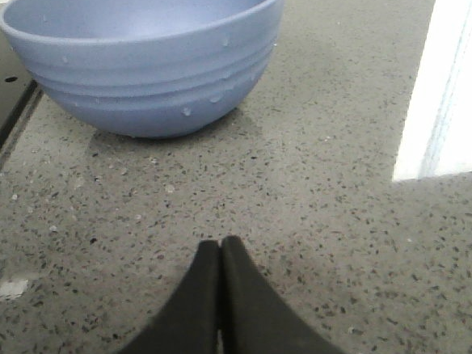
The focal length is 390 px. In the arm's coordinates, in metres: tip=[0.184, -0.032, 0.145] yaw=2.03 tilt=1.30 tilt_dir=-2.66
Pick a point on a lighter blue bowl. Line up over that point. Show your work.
Lighter blue bowl: pixel (148, 56)
Spot straight below the gripper: (233, 328)
Offset right in the image ≈ -0.025 m
Offset up in the image ≈ 0.078 m
Image right, in the arm's axes = (cos(yaw), sin(yaw)) = (cos(2.03), sin(2.03)) = (-0.443, 0.896)
Image up, in the arm's axes = (-sin(yaw), cos(yaw)) = (-0.896, -0.443)
Move = offset right × image right + offset up × image up = -0.025 × (-0.443, 0.896) + 0.078 × (-0.896, -0.443) = (-0.059, -0.057) m
Goal = tip + move = (0.184, -0.032) + (-0.059, -0.057) = (0.125, -0.089) m
Length of the move = √((-0.059)² + (-0.057)²) = 0.082 m
Lined up to begin with (within 0.02 m)? 0.082 ≥ 0.02, so no
